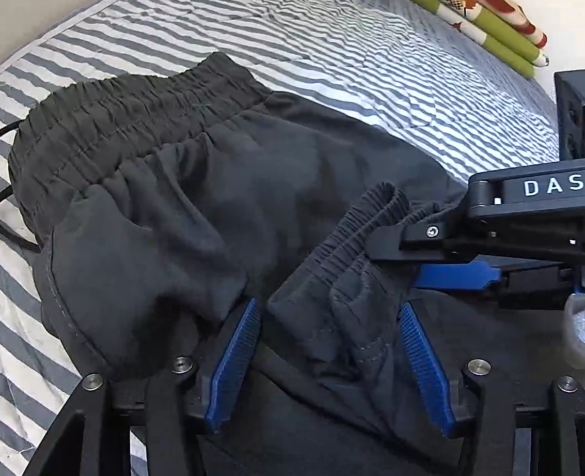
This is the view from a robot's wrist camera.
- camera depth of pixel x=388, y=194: 6 in.
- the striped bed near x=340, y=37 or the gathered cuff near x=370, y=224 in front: The gathered cuff.
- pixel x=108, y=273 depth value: 4 in.
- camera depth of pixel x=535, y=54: 36 in.
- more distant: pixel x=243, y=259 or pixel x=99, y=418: Pixel x=243, y=259.
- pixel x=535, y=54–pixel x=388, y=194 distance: 59 in.
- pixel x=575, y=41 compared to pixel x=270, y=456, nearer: Pixel x=270, y=456.
